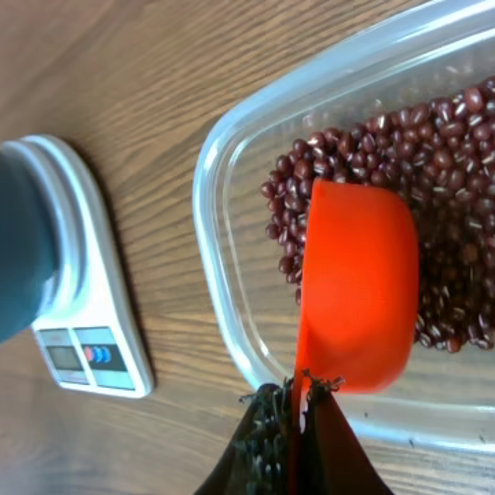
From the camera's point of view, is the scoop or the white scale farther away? The white scale.
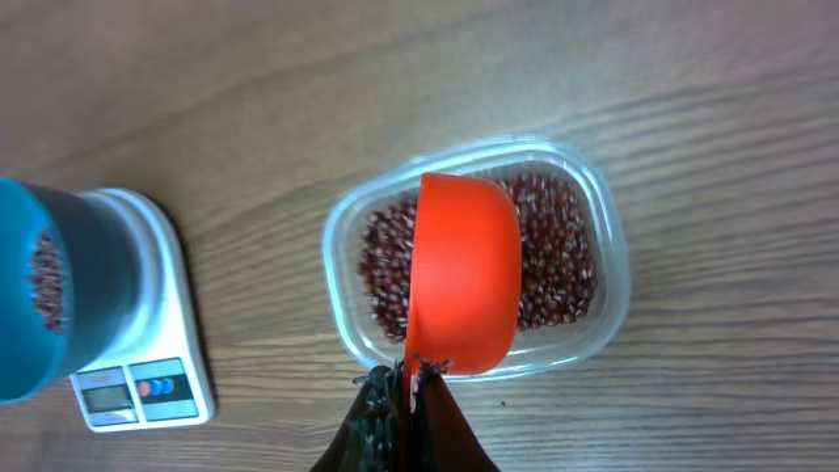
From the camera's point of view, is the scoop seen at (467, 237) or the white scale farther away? The white scale.
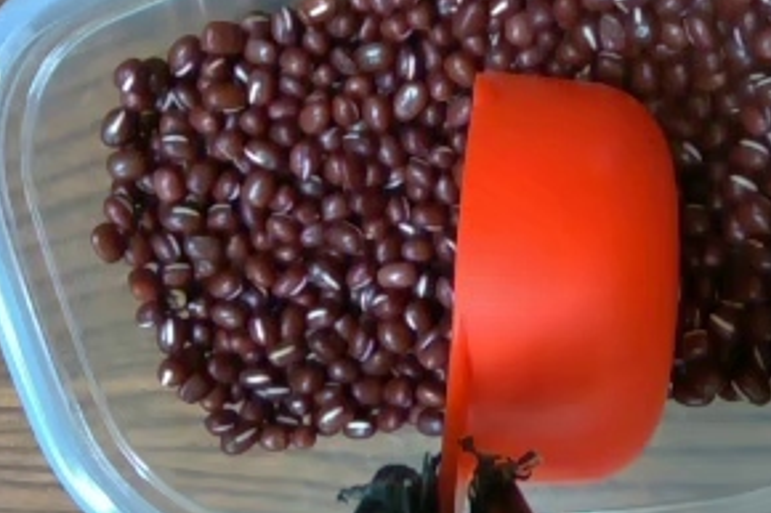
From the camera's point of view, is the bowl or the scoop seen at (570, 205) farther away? The bowl.
